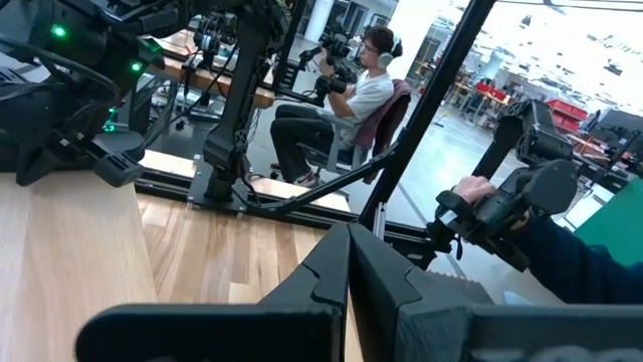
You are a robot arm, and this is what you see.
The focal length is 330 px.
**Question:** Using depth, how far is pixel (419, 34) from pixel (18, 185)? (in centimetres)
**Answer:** About 466.8 centimetres

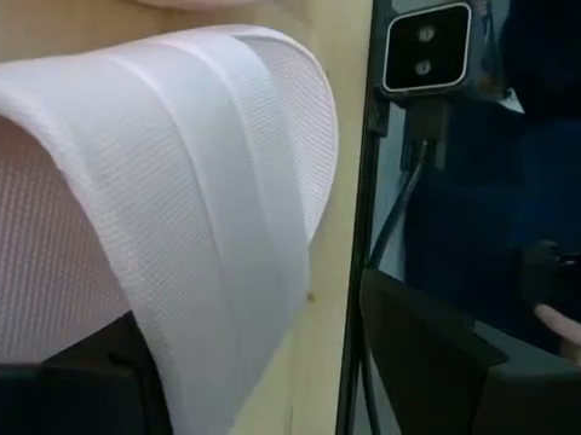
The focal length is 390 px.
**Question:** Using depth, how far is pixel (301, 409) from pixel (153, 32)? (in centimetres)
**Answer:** About 21.5 centimetres

